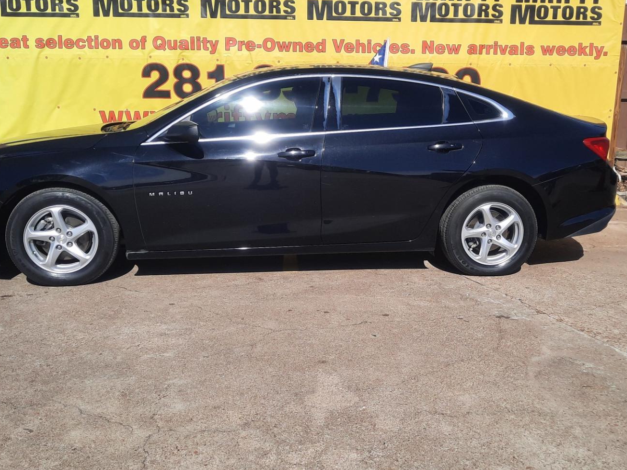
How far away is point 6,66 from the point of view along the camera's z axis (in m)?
8.09

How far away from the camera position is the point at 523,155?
5.63 m

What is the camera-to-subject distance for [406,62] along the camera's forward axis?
826 centimetres

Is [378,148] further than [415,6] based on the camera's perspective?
No

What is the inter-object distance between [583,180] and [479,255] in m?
0.98

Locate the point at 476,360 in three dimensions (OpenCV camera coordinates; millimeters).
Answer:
(906, 698, 4146)

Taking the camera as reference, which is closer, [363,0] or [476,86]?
[476,86]

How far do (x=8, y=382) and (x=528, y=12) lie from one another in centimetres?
668

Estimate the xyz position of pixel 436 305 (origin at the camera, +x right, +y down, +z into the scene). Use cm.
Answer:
(84, 48, 509)

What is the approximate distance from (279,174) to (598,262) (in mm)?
2816

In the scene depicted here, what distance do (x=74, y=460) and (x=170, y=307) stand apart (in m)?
1.94

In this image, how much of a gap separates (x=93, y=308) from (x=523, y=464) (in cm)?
306

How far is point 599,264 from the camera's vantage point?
6.13 m

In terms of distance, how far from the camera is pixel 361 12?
8.10 m

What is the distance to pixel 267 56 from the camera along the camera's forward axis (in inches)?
321

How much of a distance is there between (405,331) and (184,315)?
143 centimetres

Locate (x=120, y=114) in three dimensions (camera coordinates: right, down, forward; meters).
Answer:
(-2.10, -1.30, 8.26)

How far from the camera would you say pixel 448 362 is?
413 cm

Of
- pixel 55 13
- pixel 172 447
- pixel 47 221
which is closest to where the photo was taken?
pixel 172 447

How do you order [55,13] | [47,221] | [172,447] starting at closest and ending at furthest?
[172,447] → [47,221] → [55,13]

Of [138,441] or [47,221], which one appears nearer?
[138,441]

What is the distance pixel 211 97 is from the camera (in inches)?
217

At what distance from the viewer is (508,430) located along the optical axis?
11.1 feet
